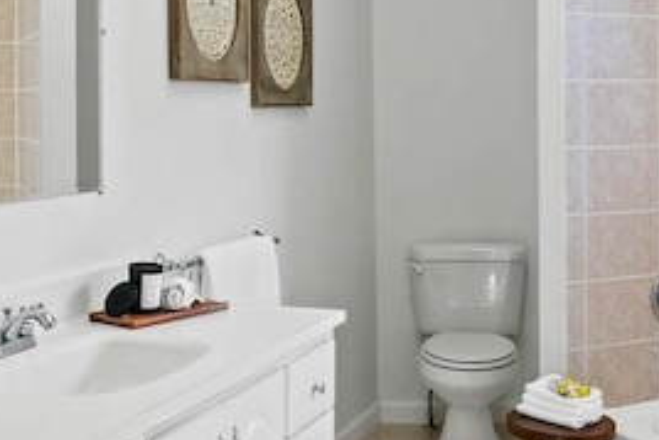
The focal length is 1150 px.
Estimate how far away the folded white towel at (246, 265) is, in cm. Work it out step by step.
Edge pixels: (200, 270), (280, 270)
Physical span ≈ 21.3 cm
Apparent span = 280 − 200 = 80 px
Distance from the camera = focal length × physical span ÷ apparent span = 1150 × 21.3 ÷ 80 = 306.2 cm
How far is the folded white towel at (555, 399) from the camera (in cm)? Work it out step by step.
Edge pixels: (523, 391), (607, 416)
Physical span ≈ 24.0 cm
Apparent span = √((607 − 523)² + (416 − 391)²) = 88 px
Distance from the camera = focal length × physical span ÷ apparent span = 1150 × 24.0 ÷ 88 = 313.6 cm
